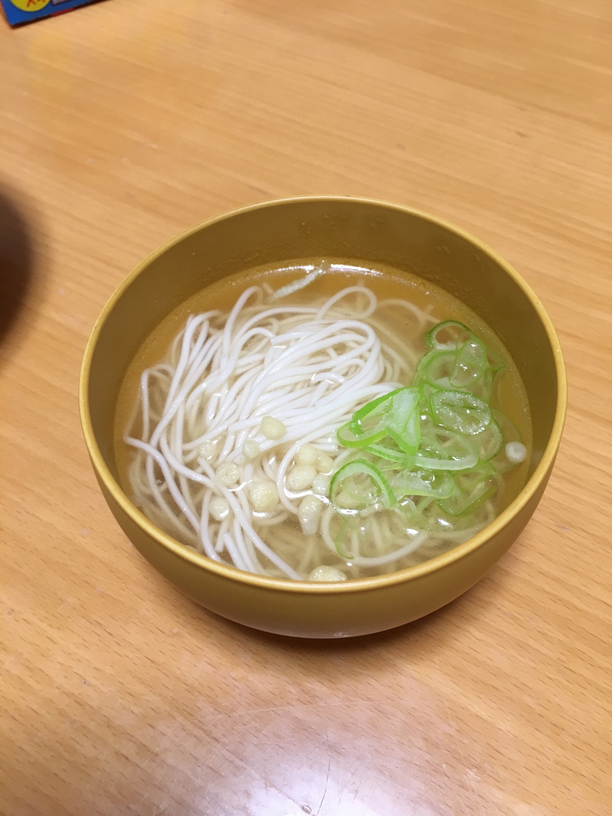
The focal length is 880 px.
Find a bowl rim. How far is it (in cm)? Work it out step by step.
Pixel: (293, 583)
Edge pixels: (81, 426), (561, 423)
Apparent size = √((561 − 81)² + (426 − 423)²) = 480 px
Actual size ≈ 10.4 cm
Depth = focal length × actual size / apparent size = 880 × 10.4 / 480 = 19.1 cm
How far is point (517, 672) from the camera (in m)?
0.221
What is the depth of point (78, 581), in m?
0.238
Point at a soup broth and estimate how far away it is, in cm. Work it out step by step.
Pixel: (311, 425)
Edge pixels: (115, 422), (529, 422)
Apparent size = 529 − 115 = 414 px
Actual size ≈ 11.5 cm
Depth = focal length × actual size / apparent size = 880 × 11.5 / 414 = 24.4 cm
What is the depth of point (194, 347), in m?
0.262
